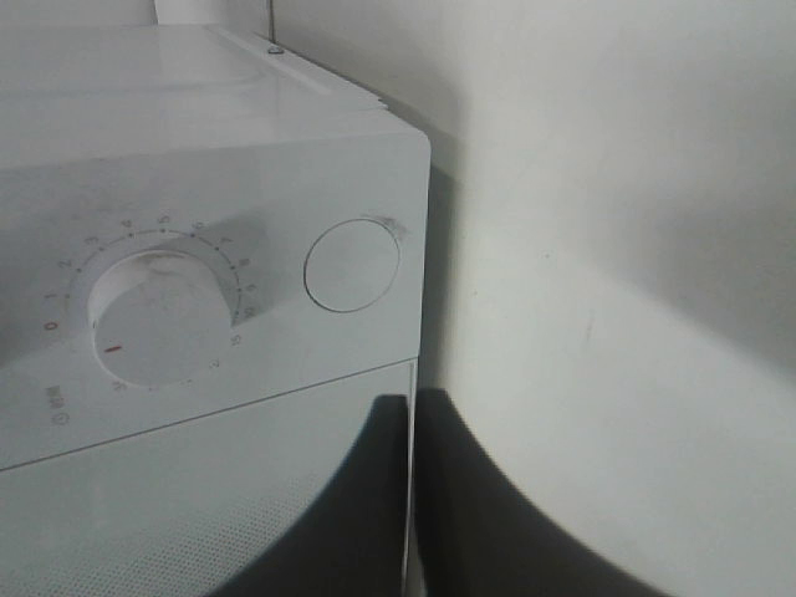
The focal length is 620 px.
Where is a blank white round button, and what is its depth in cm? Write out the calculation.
Location: (355, 258)
Endpoints: (329, 310), (373, 222)
Apparent size = √((373 - 329)² + (310 - 222)²) = 98 px
Real size ≈ 3.5 cm
Distance = focal length · real size / apparent size = 620 · 3.5 / 98 = 22.1 cm
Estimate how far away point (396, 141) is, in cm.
20.4
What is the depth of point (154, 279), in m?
0.170
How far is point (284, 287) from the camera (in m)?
0.206
